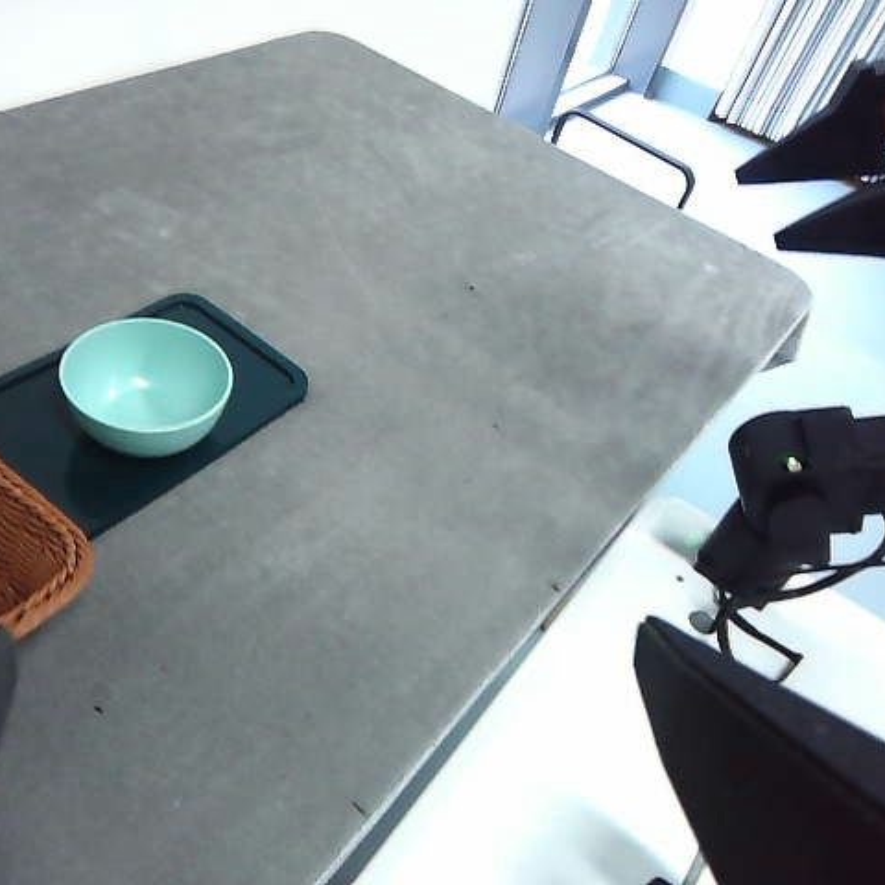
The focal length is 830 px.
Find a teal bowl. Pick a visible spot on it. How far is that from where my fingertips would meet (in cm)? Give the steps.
Where the fingertips would meet: at (336, 644), depth ~ 12.3 cm
Teal bowl: at (144, 382), depth ~ 65.1 cm
Forward = object depth - fingertip depth = 65.1 - 12.3 = 52.8 cm
Right of the fingertips ~ -14.5 cm
Down from the fingertips ~ -7.7 cm
Distance = sqrt(forward**2 + right**2 + down**2) = sqrt(52.8**2 + (-14.5)**2 + (-7.7)**2) = 55.3 cm
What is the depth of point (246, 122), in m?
1.008
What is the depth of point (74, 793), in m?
0.450
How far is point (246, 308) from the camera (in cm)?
76.2
